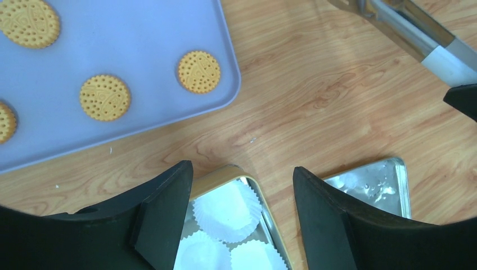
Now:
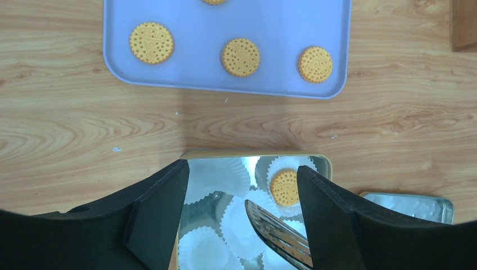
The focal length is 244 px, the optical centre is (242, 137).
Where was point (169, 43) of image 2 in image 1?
[3, 116]
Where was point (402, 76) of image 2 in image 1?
[308, 45]
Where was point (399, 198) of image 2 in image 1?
[347, 174]
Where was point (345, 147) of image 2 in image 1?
[269, 146]
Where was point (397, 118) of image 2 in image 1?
[318, 93]
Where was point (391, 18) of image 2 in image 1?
out of view
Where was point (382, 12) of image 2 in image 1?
out of view
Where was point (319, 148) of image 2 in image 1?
[240, 158]
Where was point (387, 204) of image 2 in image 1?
[335, 186]
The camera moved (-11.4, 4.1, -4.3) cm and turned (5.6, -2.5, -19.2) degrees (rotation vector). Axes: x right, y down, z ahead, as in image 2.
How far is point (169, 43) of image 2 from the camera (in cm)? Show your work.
Match in image 1: (3, 116)
Lens distortion: small
With the camera's turn undone = (3, 116) rotated by (-5.6, 2.5, 19.2) degrees = (42, 69)
Shift in x = 42 − 169 = -127 px
Pixels from centre = 42 − 242 = -200 px
Depth = (focal length × move right − pixels from centre × move ahead) / shift = (244 × (-11.4) − (-200) × (-4.3)) / (-127) = (-2781.6 − 860) / (-127) = -3641.6 / (-127) = 28.7 cm
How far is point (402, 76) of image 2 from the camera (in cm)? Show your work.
Match in image 1: (308, 45)
Lens distortion: small
With the camera's turn undone = (308, 45) rotated by (-5.6, 2.5, 19.2) degrees = (340, 98)
Shift in x = 340 − 402 = -62 px
Pixels from centre = 340 − 242 = 98 px
Depth = (focal length × move right − pixels from centre × move ahead) / shift = (244 × (-11.4) − 98 × (-4.3)) / (-62) = (-2781.6 − (-421.4)) / (-62) = -2360.2 / (-62) = 38.1 cm
